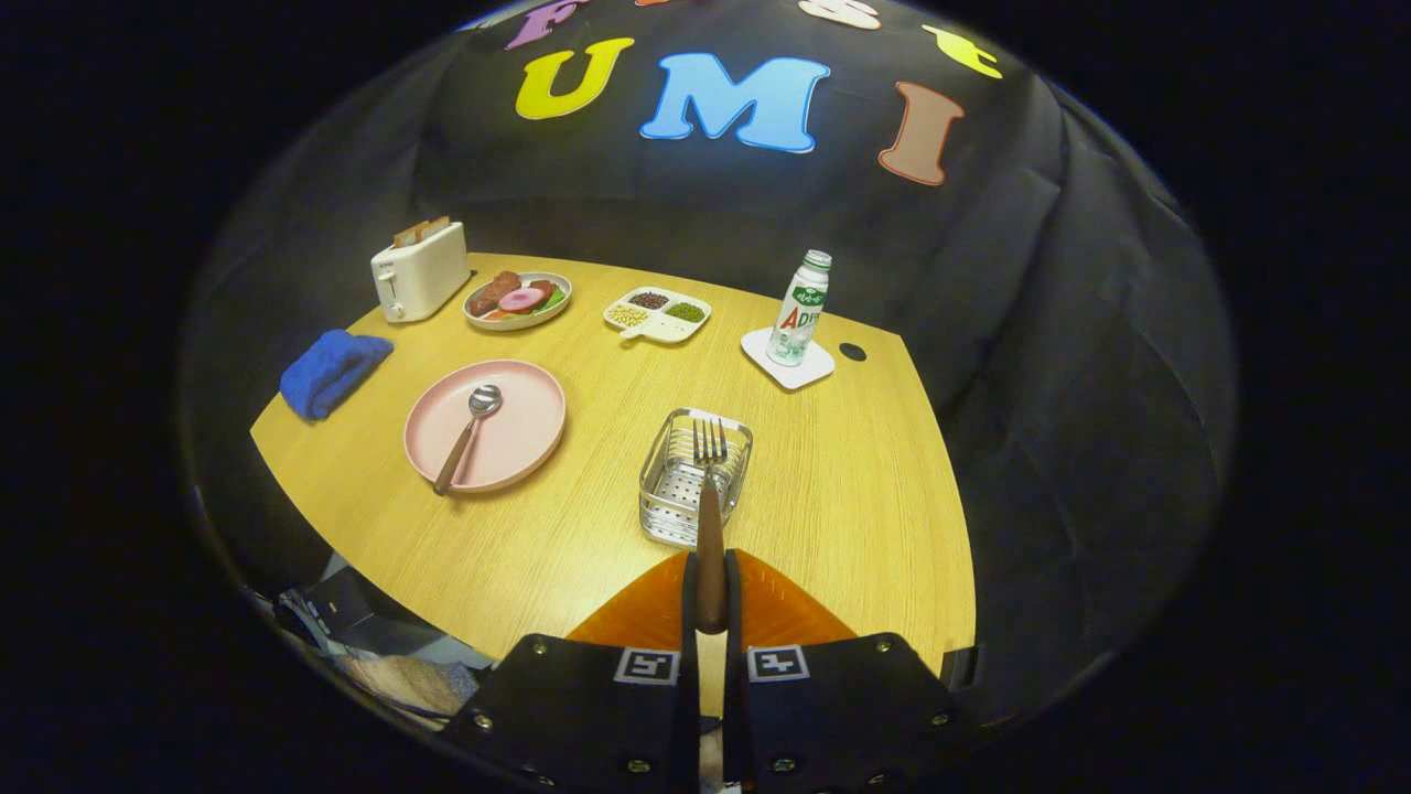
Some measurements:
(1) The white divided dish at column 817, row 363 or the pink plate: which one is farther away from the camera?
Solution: the white divided dish
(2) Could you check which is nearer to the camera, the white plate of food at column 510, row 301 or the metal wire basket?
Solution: the metal wire basket
